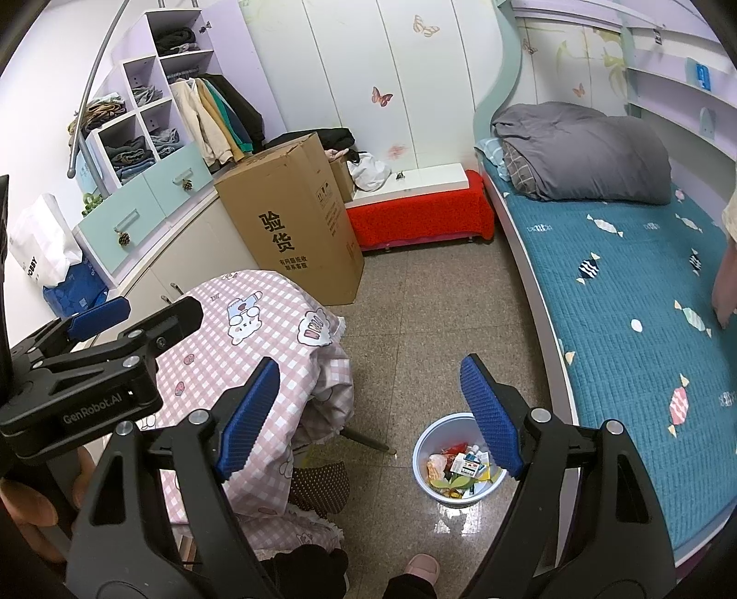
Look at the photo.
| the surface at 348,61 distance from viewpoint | 124.0 cm. |
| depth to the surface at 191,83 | 96.9 cm. |
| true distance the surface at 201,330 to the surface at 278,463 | 33.6 cm. |
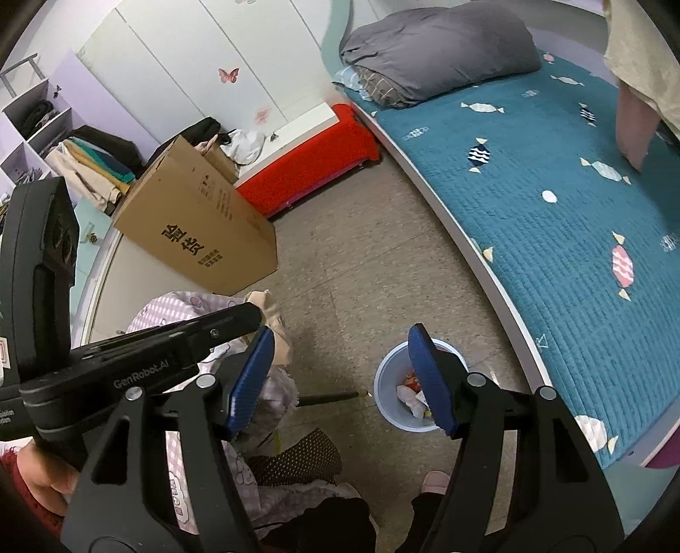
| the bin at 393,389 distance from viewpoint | 71.2 cm. |
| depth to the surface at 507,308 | 46.0 cm. |
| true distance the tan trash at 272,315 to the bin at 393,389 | 67.4 cm. |
